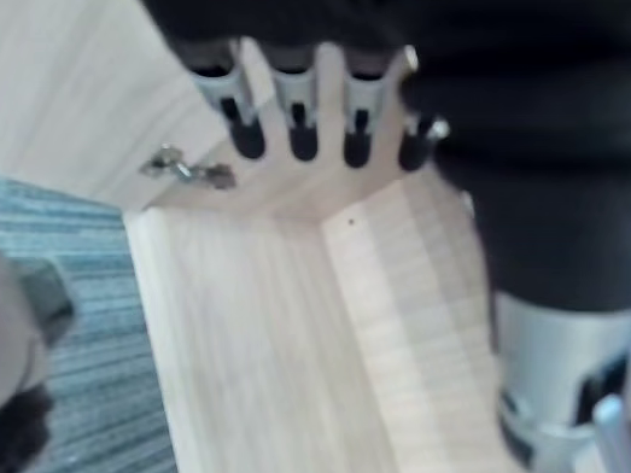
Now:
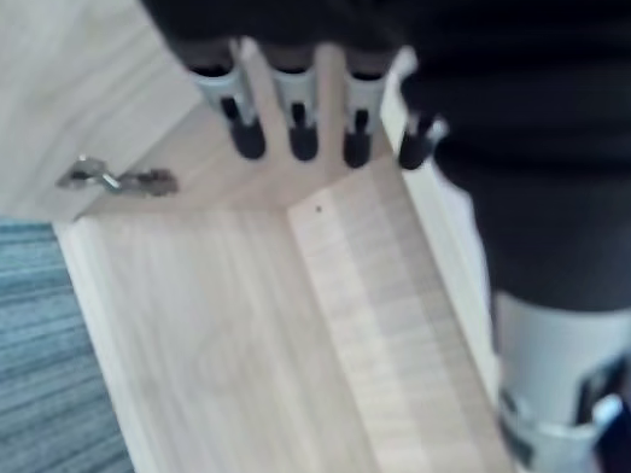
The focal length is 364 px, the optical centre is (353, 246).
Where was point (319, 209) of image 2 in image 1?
[351, 222]
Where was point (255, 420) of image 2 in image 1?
[286, 412]
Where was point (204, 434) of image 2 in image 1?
[240, 417]
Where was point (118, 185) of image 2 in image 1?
[190, 174]
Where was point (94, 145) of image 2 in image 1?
[176, 136]
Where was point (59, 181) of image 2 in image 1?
[141, 168]
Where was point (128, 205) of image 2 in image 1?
[192, 198]
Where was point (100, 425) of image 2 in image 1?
[147, 399]
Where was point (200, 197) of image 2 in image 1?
[250, 199]
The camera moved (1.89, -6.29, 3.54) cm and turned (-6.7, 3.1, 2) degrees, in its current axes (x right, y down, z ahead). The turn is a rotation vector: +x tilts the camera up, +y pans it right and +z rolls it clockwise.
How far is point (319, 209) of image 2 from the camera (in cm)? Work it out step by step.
Match in image 1: (351, 222)
Lens distortion: small
Corrected for the turn = (351, 222) rotated by (6.7, -3.1, -2) degrees = (329, 179)
Parallax in y = 179 − 209 = -30 px
Pixels from centre = 179 − 246 = -67 px
Depth = (focal length × move down − pixels from centre × move ahead) / parallax = (364 × (-6.29) − (-67) × 3.54) / (-30) = (-2289.56 − (-237.18)) / (-30) = -2052.38 / (-30) = 68.4 cm
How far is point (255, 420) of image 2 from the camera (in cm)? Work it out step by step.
Match in image 1: (286, 412)
Lens distortion: small
Corrected for the turn = (286, 412) rotated by (6.7, -3.1, -2) degrees = (274, 367)
Parallax in y = 367 − 420 = -53 px
Pixels from centre = 367 − 246 = 121 px
Depth = (focal length × move down − pixels from centre × move ahead) / parallax = (364 × (-6.29) − 121 × 3.54) / (-53) = (-2289.56 − 428.34) / (-53) = -2717.9 / (-53) = 51.3 cm
